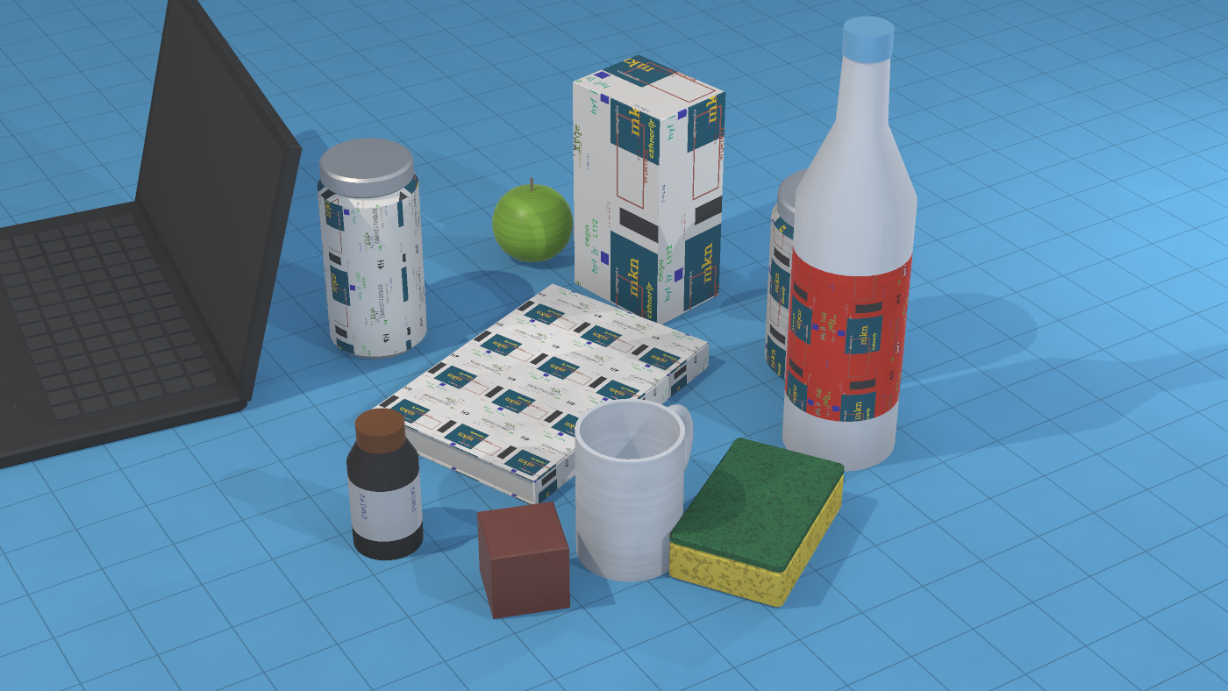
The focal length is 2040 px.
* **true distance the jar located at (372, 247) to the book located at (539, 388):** 15 centimeters
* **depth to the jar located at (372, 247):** 140 centimeters
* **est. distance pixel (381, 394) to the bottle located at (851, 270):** 36 centimeters
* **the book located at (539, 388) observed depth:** 139 centimeters
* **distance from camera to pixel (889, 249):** 126 centimeters
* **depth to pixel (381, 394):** 142 centimeters
